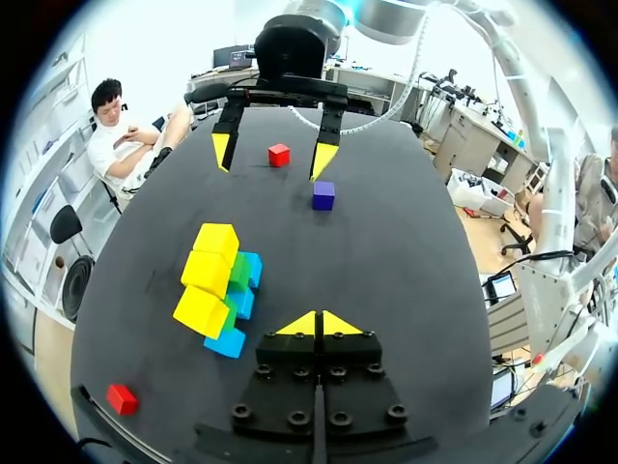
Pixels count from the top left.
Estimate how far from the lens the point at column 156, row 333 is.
0.174m

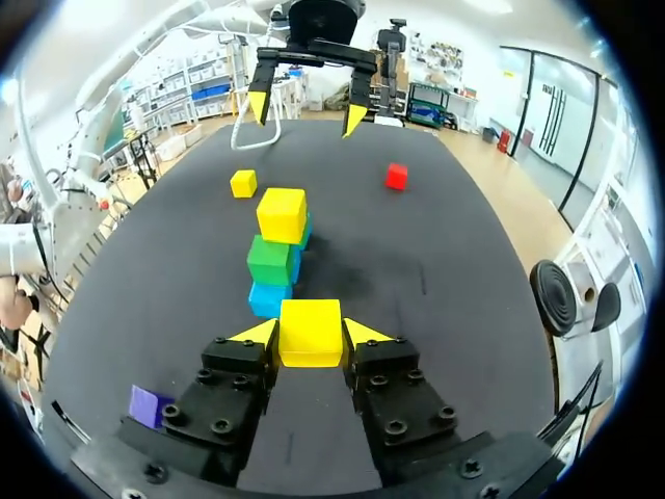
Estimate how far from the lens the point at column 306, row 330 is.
0.094m

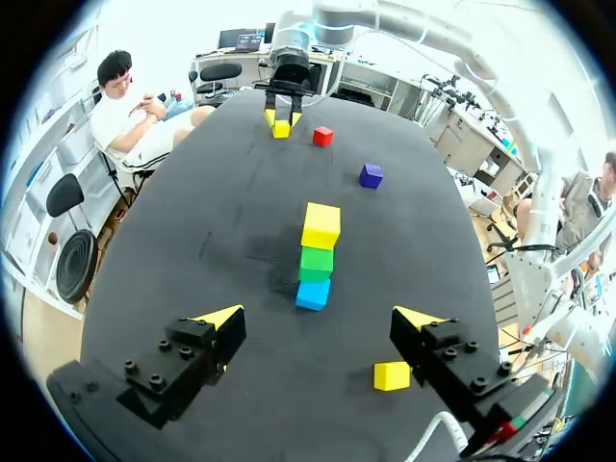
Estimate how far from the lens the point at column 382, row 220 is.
0.312m

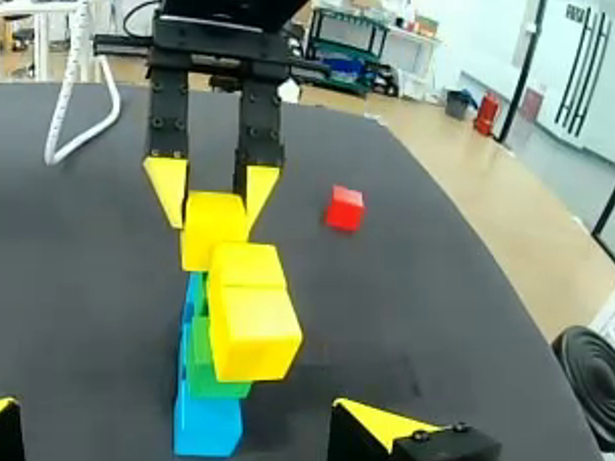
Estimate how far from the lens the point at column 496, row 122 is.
4.371m

